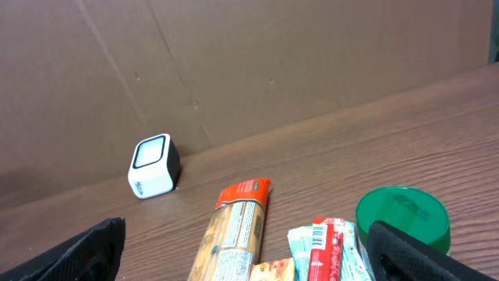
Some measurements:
[request] Robot, how far forward along the tool axis is the red packet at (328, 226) from your fingertips?
[reply] 5.3 inches forward.
[request] how far is the round container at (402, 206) in front of gripper along the direction its pointing
[reply] 3.6 inches.
[request] Figure out whether the red packet lies left or right of the hand.
[reply] right
